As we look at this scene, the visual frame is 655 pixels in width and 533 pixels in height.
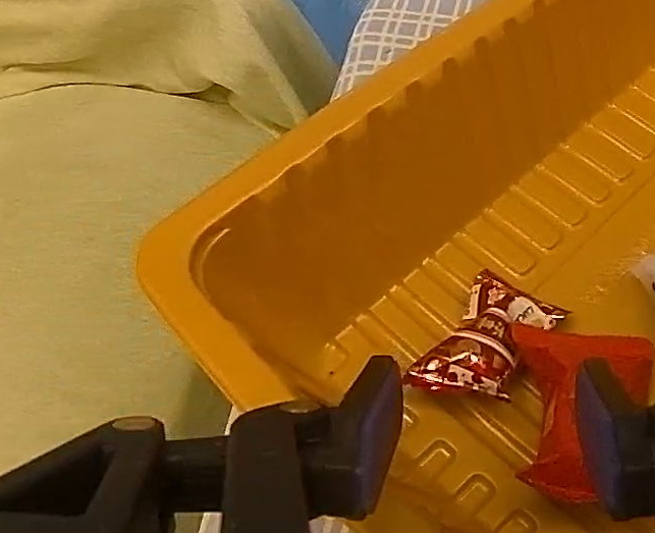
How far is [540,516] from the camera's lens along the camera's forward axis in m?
0.211

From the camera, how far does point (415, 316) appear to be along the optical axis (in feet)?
0.838

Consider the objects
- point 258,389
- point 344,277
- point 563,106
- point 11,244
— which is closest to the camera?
point 258,389

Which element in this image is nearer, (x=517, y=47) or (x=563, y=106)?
(x=517, y=47)

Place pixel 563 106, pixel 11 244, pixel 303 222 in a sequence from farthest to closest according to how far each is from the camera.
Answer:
pixel 11 244, pixel 563 106, pixel 303 222

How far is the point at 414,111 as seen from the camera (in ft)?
0.760

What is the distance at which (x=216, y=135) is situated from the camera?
0.804m

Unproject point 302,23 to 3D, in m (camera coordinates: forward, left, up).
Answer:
(0.796, 0.033, 0.259)

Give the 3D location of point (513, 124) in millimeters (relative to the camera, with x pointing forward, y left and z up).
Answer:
(262, -66, 50)

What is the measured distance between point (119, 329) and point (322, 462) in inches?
24.26

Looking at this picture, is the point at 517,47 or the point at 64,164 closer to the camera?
the point at 517,47

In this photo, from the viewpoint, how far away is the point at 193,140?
80.6 centimetres

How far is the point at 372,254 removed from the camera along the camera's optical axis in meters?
0.250

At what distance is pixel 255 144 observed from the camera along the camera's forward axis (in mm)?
788

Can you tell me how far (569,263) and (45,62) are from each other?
2.611 ft

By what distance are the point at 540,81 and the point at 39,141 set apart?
72.0 centimetres

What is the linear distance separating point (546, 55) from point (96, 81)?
734mm

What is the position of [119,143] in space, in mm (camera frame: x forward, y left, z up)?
(818, 234, 130)

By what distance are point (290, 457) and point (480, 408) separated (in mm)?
150

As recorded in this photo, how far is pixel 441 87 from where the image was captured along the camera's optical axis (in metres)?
0.234

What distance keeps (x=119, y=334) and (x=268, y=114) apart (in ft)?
0.917

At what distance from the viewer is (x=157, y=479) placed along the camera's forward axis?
9.3 cm

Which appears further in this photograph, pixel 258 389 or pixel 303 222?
pixel 303 222
